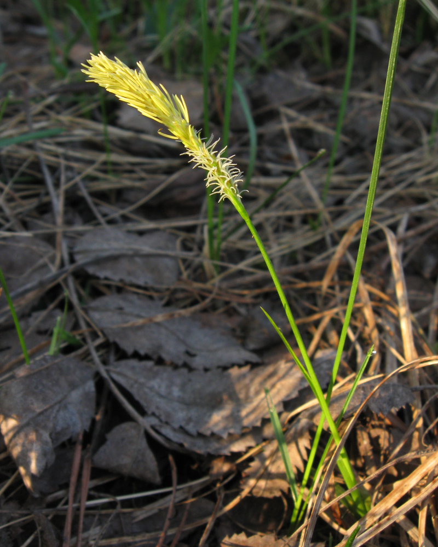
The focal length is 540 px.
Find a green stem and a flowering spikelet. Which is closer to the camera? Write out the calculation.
Green stem: pixel (301, 344), depth ~ 14.1 cm
Flowering spikelet: pixel (167, 117), depth ~ 11.4 cm
Depths: 11.4 < 14.1
Answer: flowering spikelet
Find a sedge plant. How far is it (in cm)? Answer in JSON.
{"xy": [229, 187], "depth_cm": 12.1}
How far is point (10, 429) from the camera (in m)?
0.171
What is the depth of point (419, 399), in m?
0.183
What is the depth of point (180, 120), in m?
0.115
